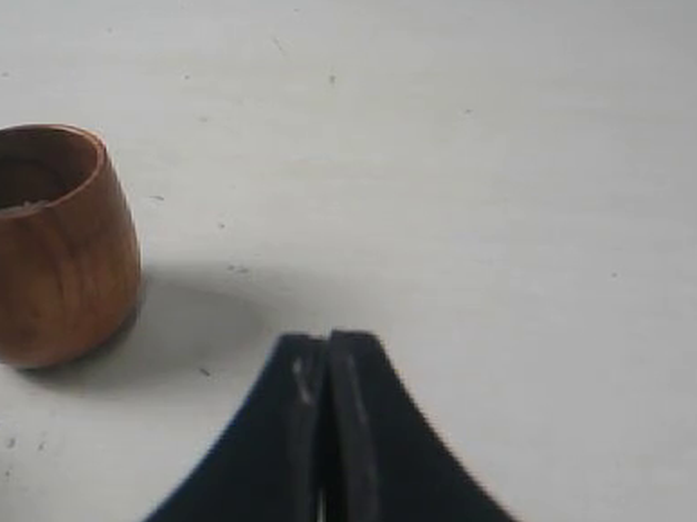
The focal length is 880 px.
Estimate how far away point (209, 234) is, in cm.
41.9
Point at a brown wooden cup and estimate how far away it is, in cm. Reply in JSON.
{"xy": [31, 236], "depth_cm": 30.6}
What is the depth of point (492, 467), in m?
0.31
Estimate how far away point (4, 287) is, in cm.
31.1
